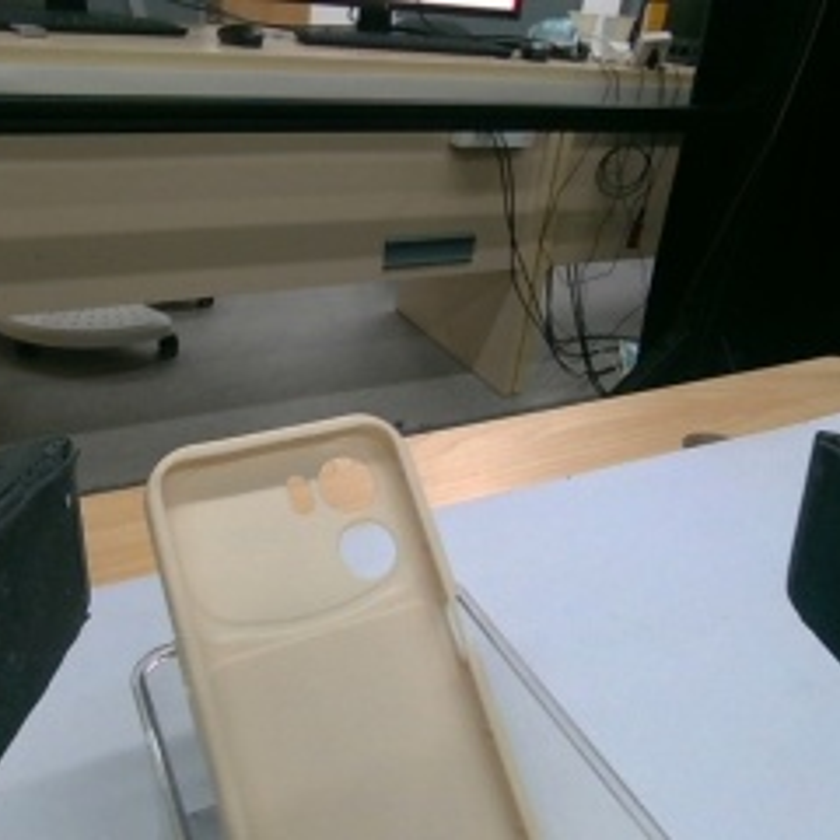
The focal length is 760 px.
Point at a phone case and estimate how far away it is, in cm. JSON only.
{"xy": [355, 740], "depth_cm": 20.9}
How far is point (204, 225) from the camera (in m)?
1.347
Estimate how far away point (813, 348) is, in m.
1.533
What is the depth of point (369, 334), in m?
2.100
